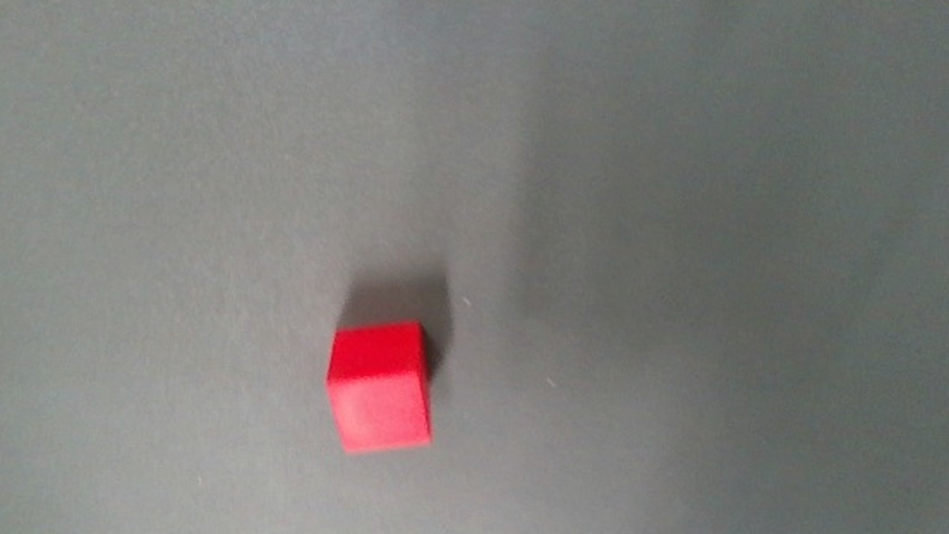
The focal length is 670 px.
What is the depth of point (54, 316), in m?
0.262
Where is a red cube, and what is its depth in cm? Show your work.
Position in the image: (378, 388)
Opposite edges: (372, 325), (385, 450)
Size in pixels = √((385 − 372)² + (450 − 325)²) = 126 px
Actual size ≈ 4.9 cm
Distance = focal length × actual size ÷ size in pixels = 670 × 4.9 ÷ 126 = 26.1 cm
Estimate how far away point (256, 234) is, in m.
0.244
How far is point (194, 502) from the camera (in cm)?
32.5
